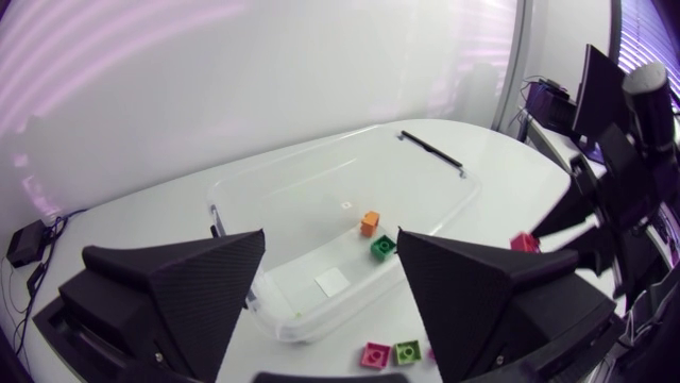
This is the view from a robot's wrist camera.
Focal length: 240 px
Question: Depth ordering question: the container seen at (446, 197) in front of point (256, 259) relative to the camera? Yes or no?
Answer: no

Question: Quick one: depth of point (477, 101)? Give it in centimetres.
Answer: About 102.7 centimetres.

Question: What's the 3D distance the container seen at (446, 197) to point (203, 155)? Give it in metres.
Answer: That's roughly 0.554 metres.

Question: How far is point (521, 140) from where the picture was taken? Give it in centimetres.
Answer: Its depth is about 114.5 centimetres.

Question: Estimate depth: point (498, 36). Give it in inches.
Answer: 33.5 inches from the camera.

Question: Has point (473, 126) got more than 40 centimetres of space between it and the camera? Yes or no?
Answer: yes

